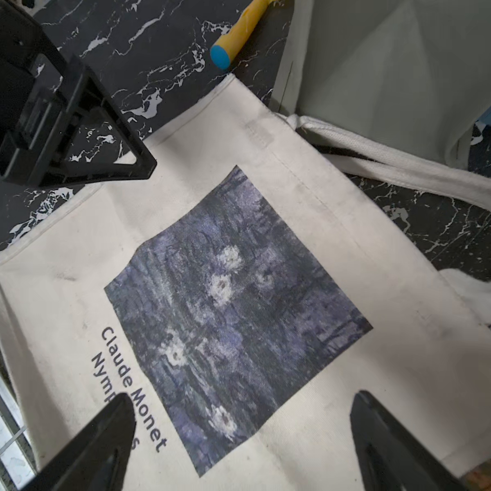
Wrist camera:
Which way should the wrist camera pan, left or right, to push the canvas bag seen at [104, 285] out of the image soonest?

right

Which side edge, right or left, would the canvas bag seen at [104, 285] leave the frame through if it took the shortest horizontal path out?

left

